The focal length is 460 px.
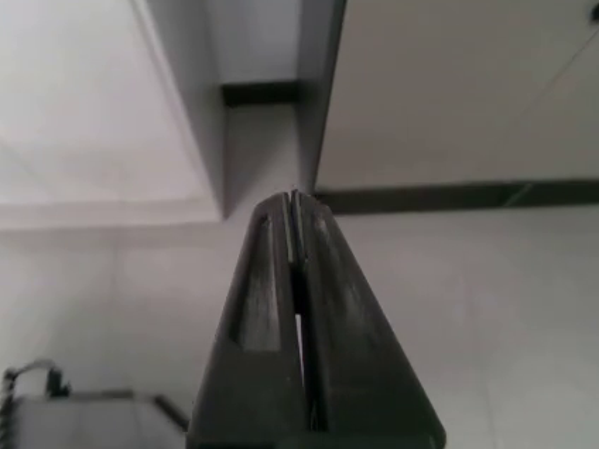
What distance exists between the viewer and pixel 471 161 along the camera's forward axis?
98.1 cm

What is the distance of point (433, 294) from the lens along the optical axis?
103.4 cm

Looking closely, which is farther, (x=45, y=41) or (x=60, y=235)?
(x=60, y=235)

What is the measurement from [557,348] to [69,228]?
1.097 metres

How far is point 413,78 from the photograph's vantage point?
674 mm

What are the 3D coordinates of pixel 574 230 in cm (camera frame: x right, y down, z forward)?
(61.4, 1.5, 109.6)

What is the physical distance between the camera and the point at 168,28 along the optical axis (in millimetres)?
571

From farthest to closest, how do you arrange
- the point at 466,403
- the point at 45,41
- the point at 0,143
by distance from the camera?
1. the point at 466,403
2. the point at 0,143
3. the point at 45,41

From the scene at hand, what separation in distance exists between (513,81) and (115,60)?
559mm

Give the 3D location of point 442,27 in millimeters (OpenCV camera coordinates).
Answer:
(170, -237, 576)

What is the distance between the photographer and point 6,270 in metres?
0.950

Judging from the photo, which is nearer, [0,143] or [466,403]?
[0,143]

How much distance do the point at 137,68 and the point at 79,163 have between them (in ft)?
1.090

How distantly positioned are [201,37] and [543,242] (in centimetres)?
85.3

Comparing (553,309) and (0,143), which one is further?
(553,309)

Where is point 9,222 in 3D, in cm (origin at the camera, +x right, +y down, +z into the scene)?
(-64.9, -0.5, 97.4)

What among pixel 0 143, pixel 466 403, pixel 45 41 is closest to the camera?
pixel 45 41

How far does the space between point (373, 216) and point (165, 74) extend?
23.90 inches

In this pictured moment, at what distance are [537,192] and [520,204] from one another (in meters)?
0.043

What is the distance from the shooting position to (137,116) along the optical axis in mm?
664

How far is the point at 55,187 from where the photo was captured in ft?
2.990

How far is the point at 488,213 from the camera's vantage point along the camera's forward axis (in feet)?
3.561

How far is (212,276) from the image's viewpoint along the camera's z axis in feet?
3.236
